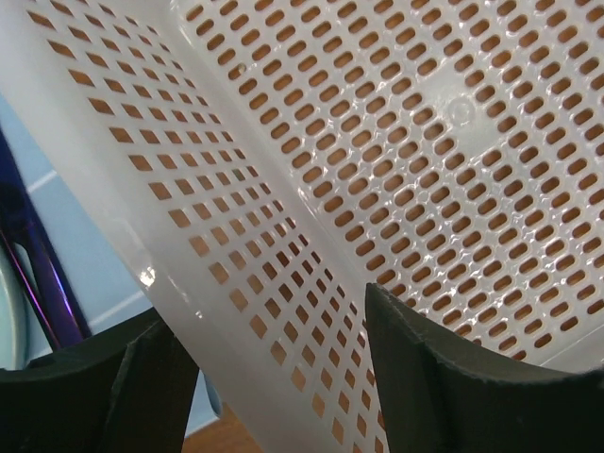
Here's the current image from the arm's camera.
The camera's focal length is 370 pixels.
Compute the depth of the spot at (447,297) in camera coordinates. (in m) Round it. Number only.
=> 0.20
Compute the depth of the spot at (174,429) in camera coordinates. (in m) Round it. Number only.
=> 0.11
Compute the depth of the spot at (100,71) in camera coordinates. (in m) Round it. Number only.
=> 0.12
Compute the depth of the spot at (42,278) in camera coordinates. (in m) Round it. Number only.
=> 0.21
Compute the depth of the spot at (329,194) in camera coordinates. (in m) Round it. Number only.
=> 0.20
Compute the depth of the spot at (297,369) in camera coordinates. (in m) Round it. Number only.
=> 0.12
